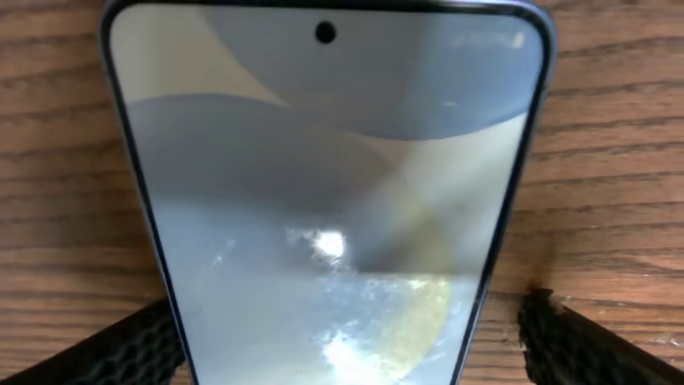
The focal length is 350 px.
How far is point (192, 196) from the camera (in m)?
0.068
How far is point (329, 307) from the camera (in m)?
0.081
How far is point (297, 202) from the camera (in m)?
0.068
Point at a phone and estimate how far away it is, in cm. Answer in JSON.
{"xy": [328, 117], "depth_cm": 6.0}
